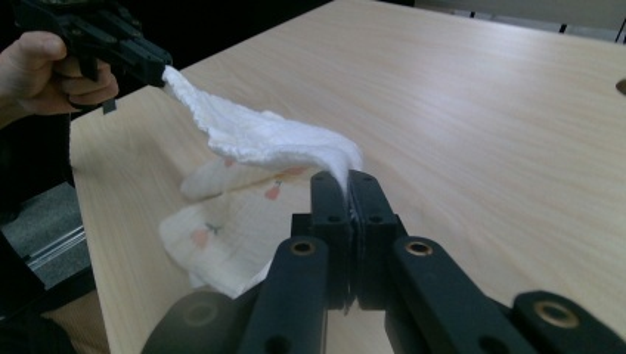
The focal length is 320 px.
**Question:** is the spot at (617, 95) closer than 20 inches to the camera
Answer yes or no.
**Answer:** Yes

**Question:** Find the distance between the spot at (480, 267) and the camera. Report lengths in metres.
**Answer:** Roughly 0.219 metres

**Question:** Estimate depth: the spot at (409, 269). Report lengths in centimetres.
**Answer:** Roughly 6.3 centimetres

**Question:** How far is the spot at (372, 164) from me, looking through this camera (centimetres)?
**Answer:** Roughly 30.9 centimetres

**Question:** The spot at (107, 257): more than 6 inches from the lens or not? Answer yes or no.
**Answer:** Yes

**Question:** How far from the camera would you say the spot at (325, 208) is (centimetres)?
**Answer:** Roughly 8.3 centimetres

